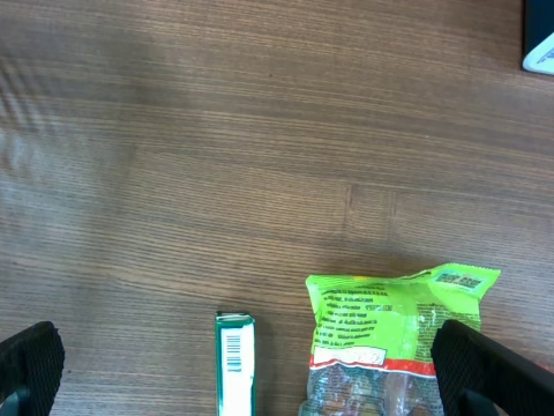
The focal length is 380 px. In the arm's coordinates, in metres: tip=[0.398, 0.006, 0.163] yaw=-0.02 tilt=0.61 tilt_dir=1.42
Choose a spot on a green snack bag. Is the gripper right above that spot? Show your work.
Green snack bag: at (381, 316)
Spot straight below the gripper: (225, 291)
Gap right in the picture ≈ 0.099 m
Gap up in the picture ≈ -0.013 m
Picture right, in the arm's axes = (cos(yaw), sin(yaw)) = (cos(-0.02), sin(-0.02)) = (1.000, -0.020)
Picture up, in the arm's axes = (-sin(yaw), cos(yaw)) = (0.020, 1.000)
Move = gap right · picture right + gap up · picture up = 0.099 · (1.000, -0.020) + (-0.013) · (0.020, 1.000) = (0.099, -0.015) m
New position = tip + move = (0.398, 0.006) + (0.099, -0.015) = (0.497, -0.009) m
Distance to move = √(0.099² + (-0.015)²) = 0.100 m
Lined up (within 0.02 m)? 0.100 ≥ 0.02, so no
